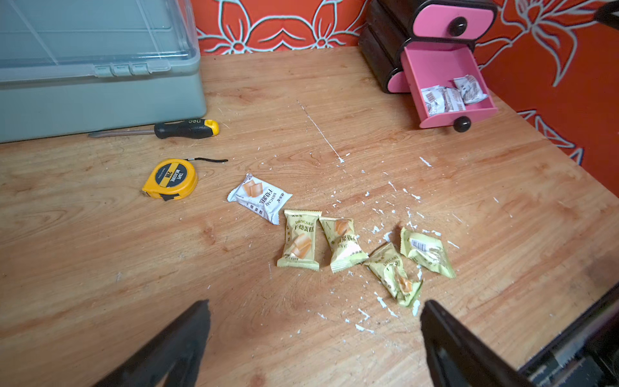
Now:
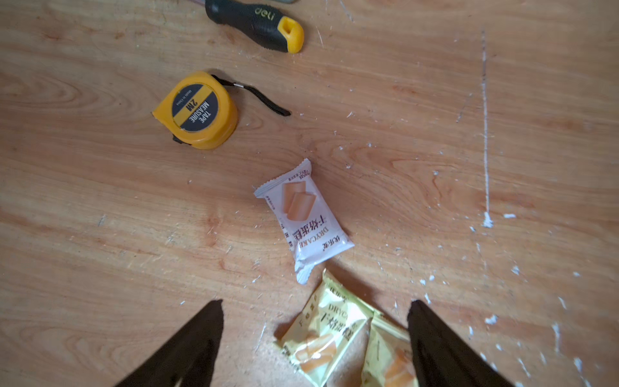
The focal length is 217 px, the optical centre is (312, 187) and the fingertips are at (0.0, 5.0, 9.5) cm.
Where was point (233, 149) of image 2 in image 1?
[201, 190]
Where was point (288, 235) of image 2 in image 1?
[257, 208]
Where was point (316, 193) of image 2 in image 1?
[261, 181]
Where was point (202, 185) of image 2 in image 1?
[190, 217]
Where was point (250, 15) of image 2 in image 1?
[186, 125]
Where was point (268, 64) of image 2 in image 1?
[202, 145]
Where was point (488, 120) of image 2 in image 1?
[318, 127]
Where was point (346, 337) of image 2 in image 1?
[311, 231]
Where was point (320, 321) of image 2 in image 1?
[295, 230]
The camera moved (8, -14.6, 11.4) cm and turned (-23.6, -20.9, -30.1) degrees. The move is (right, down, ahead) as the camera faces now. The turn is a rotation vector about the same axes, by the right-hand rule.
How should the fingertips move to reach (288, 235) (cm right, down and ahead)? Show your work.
Match in image 1: (257, 208)
Lens distortion: small
With the camera's turn undone = (257, 208) rotated by (23.6, 20.9, 30.1) degrees = (355, 109)
Shift in y = 109 − 235 = -126 px
Pixels from centre = 109 − 187 = -78 px
Depth = (focal length × move down − pixels from centre × move ahead) ÷ shift = (217 × (-14.6) − (-78) × 11.4) ÷ (-126) = (-3168.2 − (-889.2)) ÷ (-126) = -2279 ÷ (-126) = 18.1 cm
Right of the camera ≈ -2.0 cm
Down from the camera ≈ 3.7 cm
From the fingertips = (right, down, depth) − fingertips = (-2.0, 3.7, 18.1) − (0.0, 5.0, 9.5) = (-2.0, -1.3, 8.6) cm
Between the fingers? no
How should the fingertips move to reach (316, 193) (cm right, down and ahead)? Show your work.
Match in image 1: (261, 181)
Lens distortion: small
With the camera's turn undone = (261, 181) rotated by (23.6, 20.9, 30.1) degrees = (374, 82)
Shift in y = 82 − 193 = -111 px
Pixels from centre = 82 − 187 = -105 px
Depth = (focal length × move down − pixels from centre × move ahead) ÷ shift = (217 × (-14.6) − (-105) × 11.4) ÷ (-111) = (-3168.2 − (-1197)) ÷ (-111) = -1971.2 ÷ (-111) = 17.8 cm
Right of the camera = (x − centre x) × depth ÷ focal length = (316 − 312) × 17.8 ÷ 217 = 0.3 cm
Down from the camera = (y − centre y) × depth ÷ focal length = (193 − 187) × 17.8 ÷ 217 = 0.5 cm
From the fingertips = (right, down, depth) − fingertips = (0.3, 0.5, 17.8) − (0.0, 5.0, 9.5) = (0.3, -4.5, 8.3) cm
Between the fingers? no
